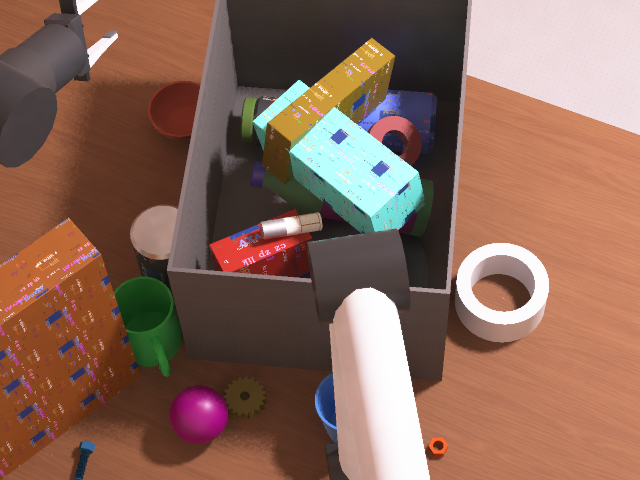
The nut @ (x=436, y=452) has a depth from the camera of 1.7 m.
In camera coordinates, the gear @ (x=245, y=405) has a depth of 1.7 m.
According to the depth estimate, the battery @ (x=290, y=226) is 1.7 m from the camera.
